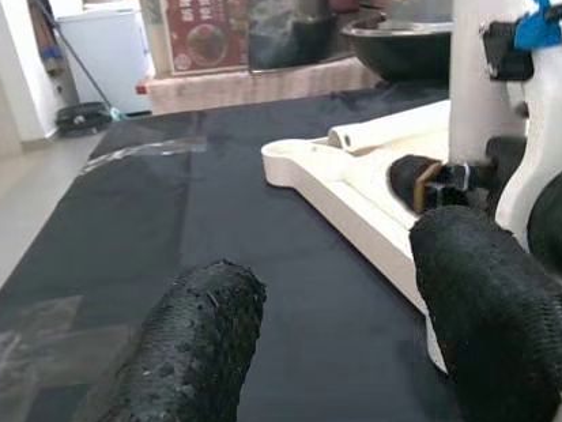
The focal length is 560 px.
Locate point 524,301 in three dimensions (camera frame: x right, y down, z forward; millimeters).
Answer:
(30, 11, 66)

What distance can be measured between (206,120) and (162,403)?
77.0 cm

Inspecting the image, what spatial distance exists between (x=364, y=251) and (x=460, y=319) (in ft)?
1.05

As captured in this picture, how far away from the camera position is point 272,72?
1148 millimetres

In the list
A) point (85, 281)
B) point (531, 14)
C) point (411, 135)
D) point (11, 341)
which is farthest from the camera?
point (411, 135)

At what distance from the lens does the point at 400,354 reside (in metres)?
0.30

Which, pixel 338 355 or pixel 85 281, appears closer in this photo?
pixel 338 355

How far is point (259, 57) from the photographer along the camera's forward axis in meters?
1.15

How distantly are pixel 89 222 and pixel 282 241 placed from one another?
19.8 centimetres

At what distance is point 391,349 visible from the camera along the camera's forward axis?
30.2cm

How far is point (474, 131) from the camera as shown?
9.72 inches

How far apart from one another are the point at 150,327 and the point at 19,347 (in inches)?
12.70

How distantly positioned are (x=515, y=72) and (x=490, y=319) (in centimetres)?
15.2

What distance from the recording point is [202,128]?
2.535 ft

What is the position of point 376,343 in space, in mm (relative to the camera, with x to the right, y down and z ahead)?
(54, 75, 309)

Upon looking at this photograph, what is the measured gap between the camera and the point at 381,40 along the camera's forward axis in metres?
0.89

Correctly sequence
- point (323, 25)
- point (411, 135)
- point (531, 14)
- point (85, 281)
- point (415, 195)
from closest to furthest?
point (531, 14)
point (415, 195)
point (85, 281)
point (411, 135)
point (323, 25)

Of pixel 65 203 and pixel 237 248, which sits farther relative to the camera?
pixel 65 203

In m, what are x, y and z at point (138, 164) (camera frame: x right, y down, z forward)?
(-0.167, -0.055, 0.665)

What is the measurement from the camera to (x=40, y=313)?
387 mm

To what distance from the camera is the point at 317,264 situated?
1.311 feet

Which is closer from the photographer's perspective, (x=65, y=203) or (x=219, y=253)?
(x=219, y=253)

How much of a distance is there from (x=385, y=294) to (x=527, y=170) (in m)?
0.17
